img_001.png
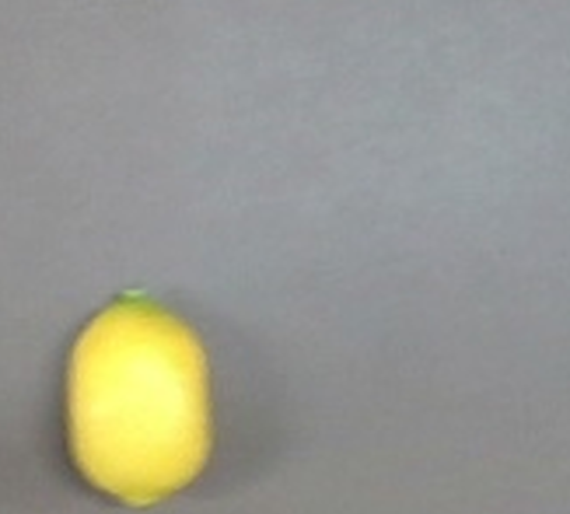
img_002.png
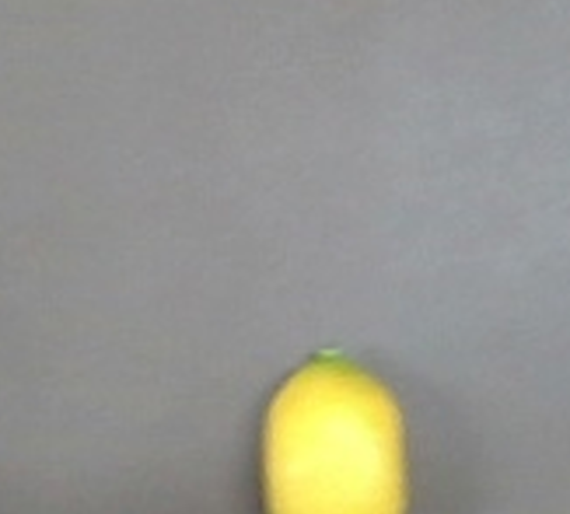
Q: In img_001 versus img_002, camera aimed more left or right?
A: right
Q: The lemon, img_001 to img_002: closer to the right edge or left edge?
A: right edge
